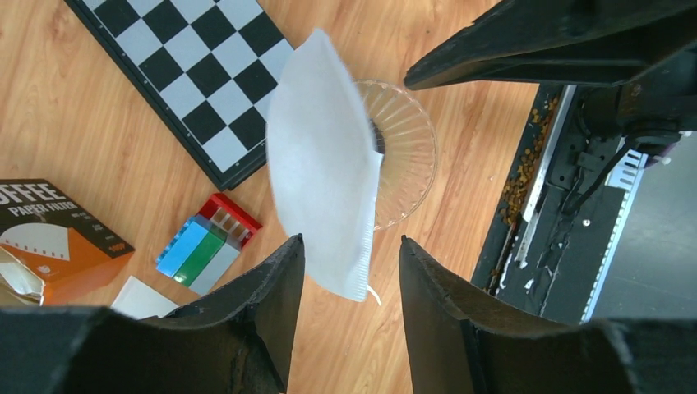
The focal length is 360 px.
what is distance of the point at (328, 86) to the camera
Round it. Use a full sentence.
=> Looking through the camera, the point at (328, 86) is about 0.17m away.
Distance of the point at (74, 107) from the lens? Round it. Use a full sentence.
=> The z-distance from the camera to the point at (74, 107) is 0.41m.
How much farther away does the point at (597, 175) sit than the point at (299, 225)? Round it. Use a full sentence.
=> Behind the point at (299, 225), at a greater camera distance, sits the point at (597, 175), by 0.24m.
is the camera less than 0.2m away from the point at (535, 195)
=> Nope.
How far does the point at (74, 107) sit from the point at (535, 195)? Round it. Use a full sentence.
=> The distance separating the point at (535, 195) and the point at (74, 107) is roughly 0.56m.
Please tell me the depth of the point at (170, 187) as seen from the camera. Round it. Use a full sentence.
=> The depth at the point at (170, 187) is 0.42m.
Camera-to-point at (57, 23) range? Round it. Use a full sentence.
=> The range from the camera to the point at (57, 23) is 0.40m.
